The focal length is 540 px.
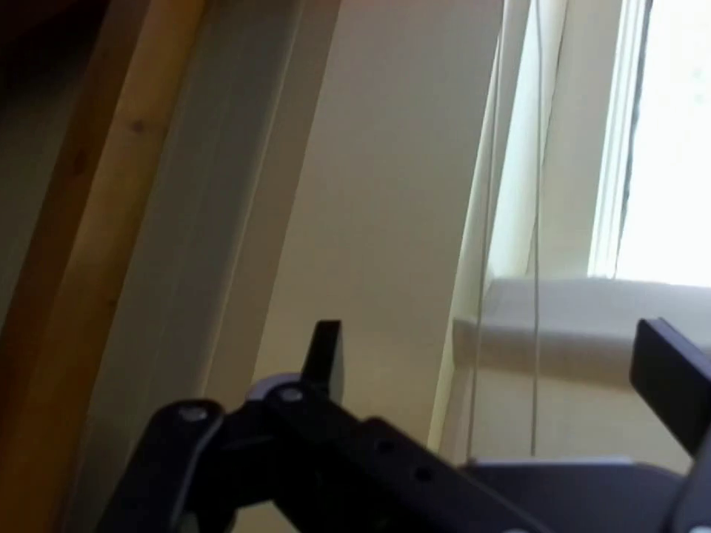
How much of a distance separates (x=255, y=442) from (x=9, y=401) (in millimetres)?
322

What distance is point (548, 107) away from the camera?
1.117ft

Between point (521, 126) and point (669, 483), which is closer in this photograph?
point (669, 483)

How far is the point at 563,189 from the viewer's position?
323mm

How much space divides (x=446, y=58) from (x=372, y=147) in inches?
2.83

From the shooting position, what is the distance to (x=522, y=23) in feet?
1.063

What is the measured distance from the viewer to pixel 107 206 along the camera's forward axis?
1.249 feet

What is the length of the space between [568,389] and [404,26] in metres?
0.269

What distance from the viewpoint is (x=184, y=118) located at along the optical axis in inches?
23.03

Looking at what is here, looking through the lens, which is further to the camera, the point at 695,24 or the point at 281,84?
the point at 281,84

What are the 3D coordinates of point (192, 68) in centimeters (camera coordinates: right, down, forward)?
(-17.8, -21.8, 61.1)

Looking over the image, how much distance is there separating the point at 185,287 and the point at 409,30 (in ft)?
0.933

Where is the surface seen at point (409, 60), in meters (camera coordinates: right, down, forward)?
(0.036, -0.136, 0.359)

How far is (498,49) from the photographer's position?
320 mm

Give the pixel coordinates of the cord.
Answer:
(537, 314)

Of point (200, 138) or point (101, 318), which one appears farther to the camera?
point (200, 138)

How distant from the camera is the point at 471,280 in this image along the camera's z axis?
0.294 meters

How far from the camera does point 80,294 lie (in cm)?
37.0
